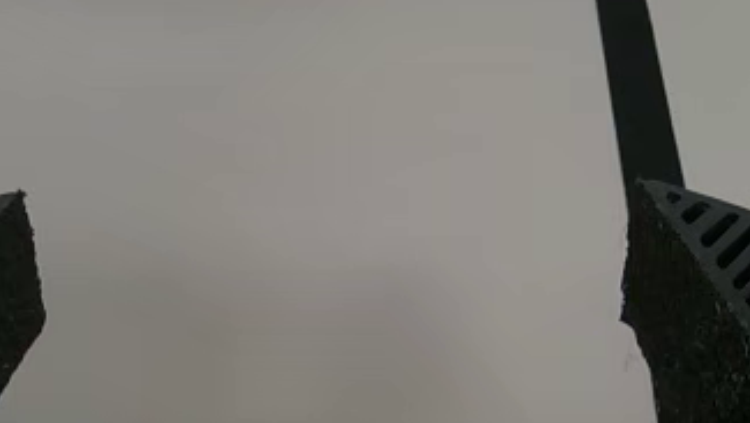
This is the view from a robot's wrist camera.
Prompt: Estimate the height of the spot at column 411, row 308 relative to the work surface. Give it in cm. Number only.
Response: 0.0

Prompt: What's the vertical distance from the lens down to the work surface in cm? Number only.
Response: 28.0

